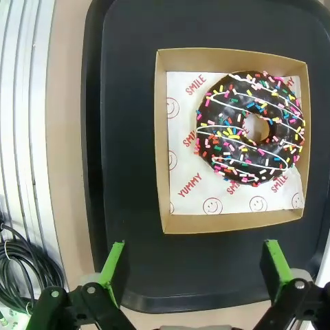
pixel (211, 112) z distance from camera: 179mm
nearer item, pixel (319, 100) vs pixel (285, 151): pixel (285, 151)
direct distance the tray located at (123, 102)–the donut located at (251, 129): 115mm
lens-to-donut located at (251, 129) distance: 202mm
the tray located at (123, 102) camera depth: 214mm
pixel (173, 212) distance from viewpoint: 221mm
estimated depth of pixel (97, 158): 218mm
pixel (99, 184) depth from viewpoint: 222mm
